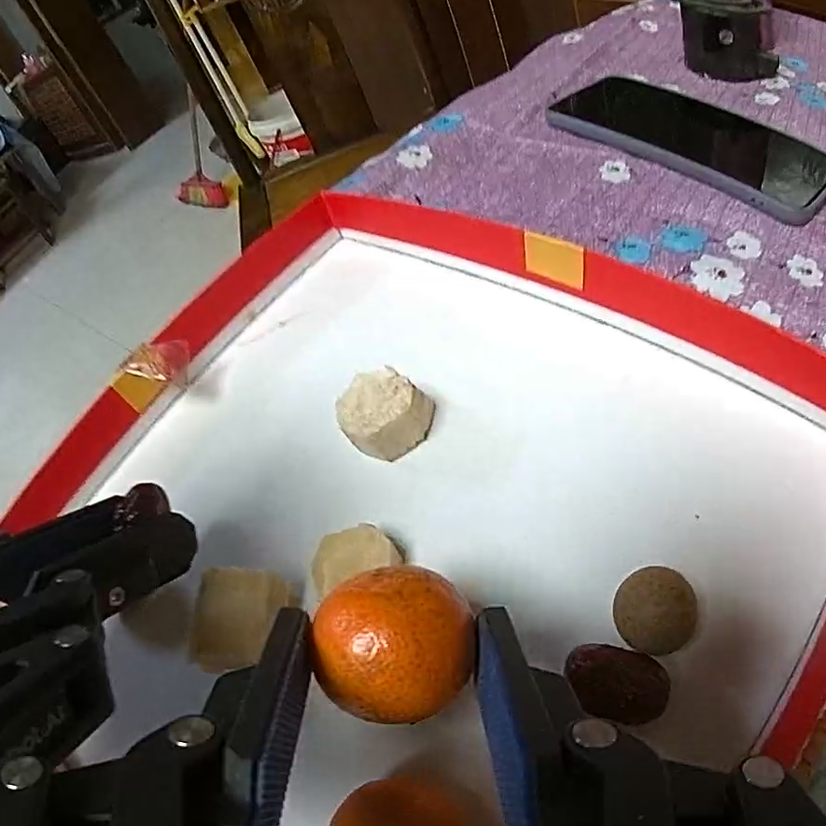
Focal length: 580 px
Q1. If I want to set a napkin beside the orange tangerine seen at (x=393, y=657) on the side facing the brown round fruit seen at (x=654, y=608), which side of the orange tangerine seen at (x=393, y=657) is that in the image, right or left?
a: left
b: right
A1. b

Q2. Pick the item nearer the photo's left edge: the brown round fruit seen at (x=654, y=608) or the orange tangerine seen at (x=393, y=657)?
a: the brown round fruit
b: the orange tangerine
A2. b

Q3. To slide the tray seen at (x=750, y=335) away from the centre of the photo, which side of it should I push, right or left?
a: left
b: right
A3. a

